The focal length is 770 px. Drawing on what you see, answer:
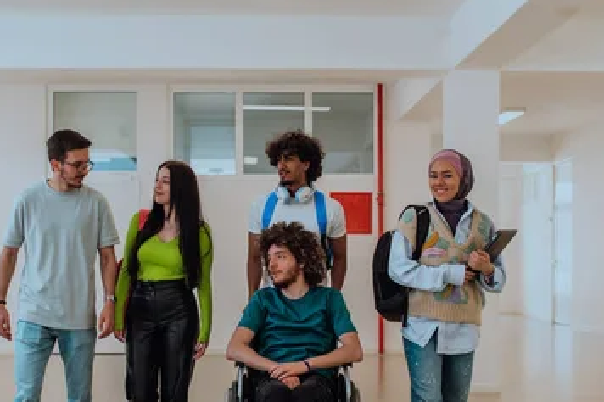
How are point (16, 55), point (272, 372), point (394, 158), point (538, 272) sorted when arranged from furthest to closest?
point (538, 272) > point (394, 158) > point (16, 55) > point (272, 372)

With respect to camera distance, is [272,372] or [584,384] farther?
[584,384]

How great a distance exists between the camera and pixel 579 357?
8.02 m

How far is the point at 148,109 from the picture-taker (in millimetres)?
8212

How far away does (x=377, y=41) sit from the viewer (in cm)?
567

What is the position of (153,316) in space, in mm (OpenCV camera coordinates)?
(-615, 477, 3145)

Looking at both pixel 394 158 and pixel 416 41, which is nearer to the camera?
pixel 416 41

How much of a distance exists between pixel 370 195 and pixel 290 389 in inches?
227

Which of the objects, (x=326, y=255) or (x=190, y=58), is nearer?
(x=326, y=255)

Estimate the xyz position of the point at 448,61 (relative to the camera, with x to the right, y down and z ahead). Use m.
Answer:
(1.05, -1.00, 5.70)

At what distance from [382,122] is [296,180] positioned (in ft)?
16.9

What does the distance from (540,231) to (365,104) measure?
5814 mm

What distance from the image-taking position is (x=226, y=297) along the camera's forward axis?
26.7ft

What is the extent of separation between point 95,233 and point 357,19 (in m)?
3.08

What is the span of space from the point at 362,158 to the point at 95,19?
372cm

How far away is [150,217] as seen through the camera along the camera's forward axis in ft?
10.7

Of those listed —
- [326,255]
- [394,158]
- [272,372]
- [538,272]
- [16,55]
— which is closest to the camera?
[272,372]

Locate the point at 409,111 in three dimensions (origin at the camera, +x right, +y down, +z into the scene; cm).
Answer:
(102, -85, 746)

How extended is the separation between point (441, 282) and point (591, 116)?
8206mm

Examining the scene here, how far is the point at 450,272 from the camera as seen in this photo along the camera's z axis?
9.62 feet

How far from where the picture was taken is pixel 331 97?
8.46 m

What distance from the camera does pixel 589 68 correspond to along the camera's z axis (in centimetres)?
582

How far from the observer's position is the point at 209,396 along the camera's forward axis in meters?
5.74
